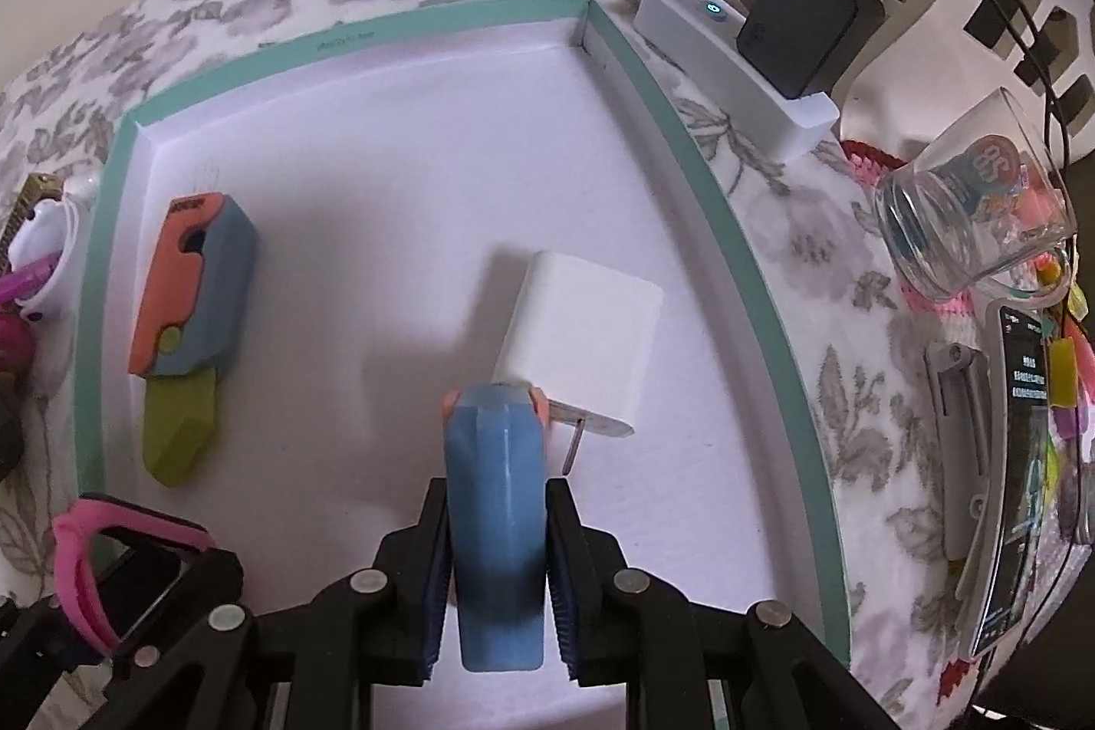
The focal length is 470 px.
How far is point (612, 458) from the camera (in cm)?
14.0
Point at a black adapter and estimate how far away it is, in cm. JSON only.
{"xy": [806, 36], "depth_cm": 12.3}
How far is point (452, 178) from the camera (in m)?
0.165
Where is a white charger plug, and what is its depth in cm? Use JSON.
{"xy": [583, 335], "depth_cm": 12.2}
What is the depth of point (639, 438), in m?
0.142
